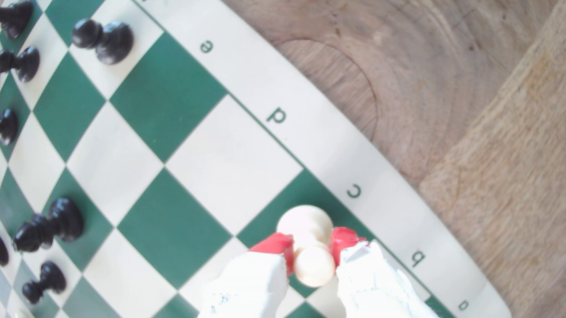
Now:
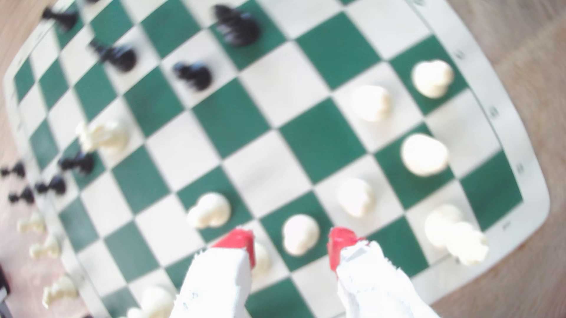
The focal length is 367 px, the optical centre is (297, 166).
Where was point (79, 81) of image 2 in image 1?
out of view
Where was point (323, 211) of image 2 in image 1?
out of view
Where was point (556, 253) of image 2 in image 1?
out of view
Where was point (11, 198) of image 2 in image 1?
out of view
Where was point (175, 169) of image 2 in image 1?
out of view
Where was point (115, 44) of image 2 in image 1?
out of view
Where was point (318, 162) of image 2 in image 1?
out of view
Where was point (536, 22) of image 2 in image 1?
[495, 67]
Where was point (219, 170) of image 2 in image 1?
out of view
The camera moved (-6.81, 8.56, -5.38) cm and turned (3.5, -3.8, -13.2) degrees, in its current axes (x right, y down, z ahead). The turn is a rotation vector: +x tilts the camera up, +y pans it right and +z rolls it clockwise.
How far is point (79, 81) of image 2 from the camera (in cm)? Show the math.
Same point in image 1: out of view, so can't triangulate
Depth by eye ≈ 20.5 cm
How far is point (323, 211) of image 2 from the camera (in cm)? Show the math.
Same point in image 1: out of view, so can't triangulate
Depth by eye ≈ 19.3 cm
